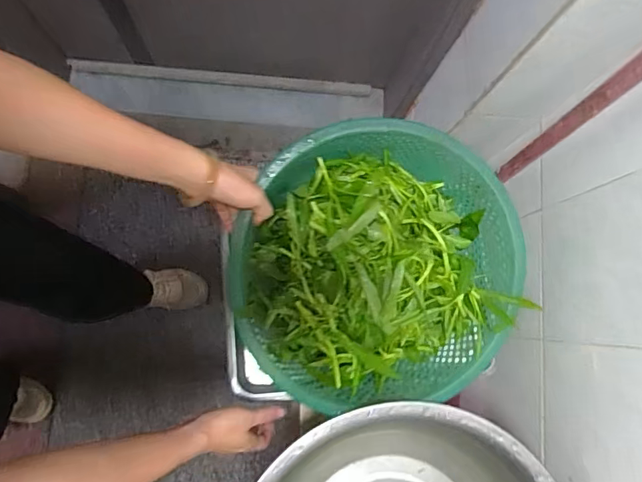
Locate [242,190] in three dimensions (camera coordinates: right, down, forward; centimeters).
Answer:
(-8.2, -5.3, 51.1)

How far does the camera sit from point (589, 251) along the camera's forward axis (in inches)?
25.32

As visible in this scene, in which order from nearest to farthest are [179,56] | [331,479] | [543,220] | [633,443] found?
1. [633,443]
2. [331,479]
3. [543,220]
4. [179,56]

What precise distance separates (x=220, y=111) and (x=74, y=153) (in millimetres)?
938

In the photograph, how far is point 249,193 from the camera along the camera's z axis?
0.52 metres

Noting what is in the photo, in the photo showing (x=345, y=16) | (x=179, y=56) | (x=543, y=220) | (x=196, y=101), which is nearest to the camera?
(x=543, y=220)

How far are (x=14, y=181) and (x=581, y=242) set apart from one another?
1105 millimetres

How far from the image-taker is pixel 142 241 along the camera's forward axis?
1.19 m

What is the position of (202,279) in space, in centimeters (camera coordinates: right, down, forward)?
(-28.7, 9.4, 117.5)

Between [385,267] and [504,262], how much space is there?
0.529ft

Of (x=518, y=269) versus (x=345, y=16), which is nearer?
(x=518, y=269)

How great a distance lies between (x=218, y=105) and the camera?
4.241 ft

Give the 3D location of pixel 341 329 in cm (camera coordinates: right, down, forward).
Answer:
(2.5, 10.4, 57.2)

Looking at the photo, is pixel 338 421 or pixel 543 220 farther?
pixel 543 220

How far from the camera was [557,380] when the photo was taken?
68.4 cm

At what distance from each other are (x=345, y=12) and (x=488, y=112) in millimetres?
373

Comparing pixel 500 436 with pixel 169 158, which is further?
pixel 500 436

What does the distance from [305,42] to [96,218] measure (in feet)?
2.07

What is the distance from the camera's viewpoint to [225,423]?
567 mm

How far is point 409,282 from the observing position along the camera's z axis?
56.3cm

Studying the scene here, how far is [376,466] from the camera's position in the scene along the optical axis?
65.6 cm

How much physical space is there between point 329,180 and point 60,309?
0.64 m

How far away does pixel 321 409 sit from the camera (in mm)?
572
